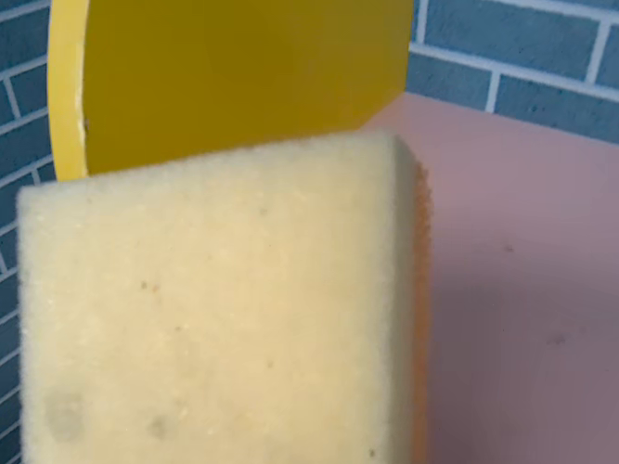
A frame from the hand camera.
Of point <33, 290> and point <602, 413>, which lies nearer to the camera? point <33, 290>
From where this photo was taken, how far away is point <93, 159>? 16.8 cm
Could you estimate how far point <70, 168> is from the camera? 16.9 cm
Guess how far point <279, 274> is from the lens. 8.9 cm
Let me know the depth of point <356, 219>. 8.7 cm
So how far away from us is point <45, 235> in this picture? 10.1 cm
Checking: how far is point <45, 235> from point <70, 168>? 7.2 cm
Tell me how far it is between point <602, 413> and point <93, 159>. 14.7 cm
